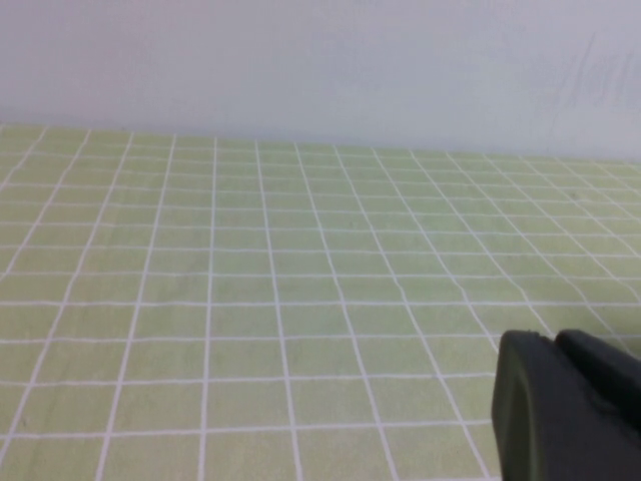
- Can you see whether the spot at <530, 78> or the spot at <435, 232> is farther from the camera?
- the spot at <530, 78>
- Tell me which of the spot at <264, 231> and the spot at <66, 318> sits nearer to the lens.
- the spot at <66, 318>
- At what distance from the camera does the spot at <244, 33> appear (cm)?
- 66.0cm
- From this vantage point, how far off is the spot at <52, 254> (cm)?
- 46.9cm
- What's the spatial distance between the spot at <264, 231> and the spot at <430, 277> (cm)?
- 14.9cm
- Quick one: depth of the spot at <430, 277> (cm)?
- 49.2cm
